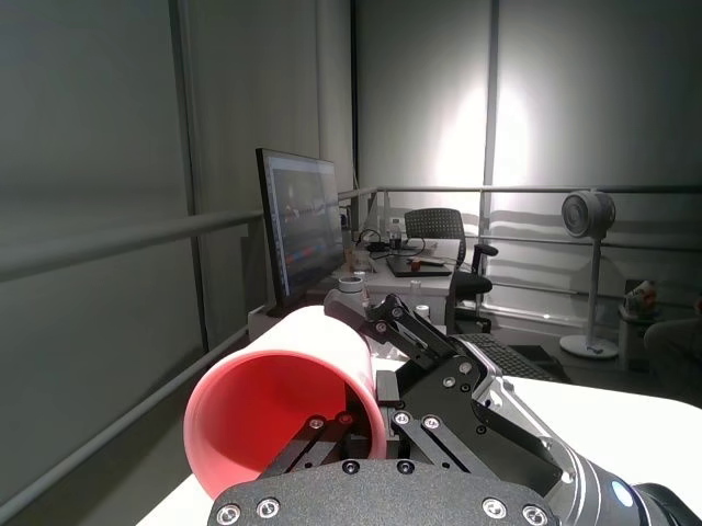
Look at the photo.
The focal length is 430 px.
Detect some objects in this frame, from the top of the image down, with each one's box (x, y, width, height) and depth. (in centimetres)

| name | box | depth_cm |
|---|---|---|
| black computer monitor | [256, 148, 87, 159] | 119.6 |
| white pedestal fan | [559, 191, 60, 168] | 239.5 |
| black office chair | [405, 208, 93, 125] | 284.5 |
| clear plastic bottle | [389, 218, 12, 33] | 258.5 |
| black laptop | [386, 255, 66, 22] | 178.2 |
| clear plastic bottle | [408, 279, 14, 33] | 144.2 |

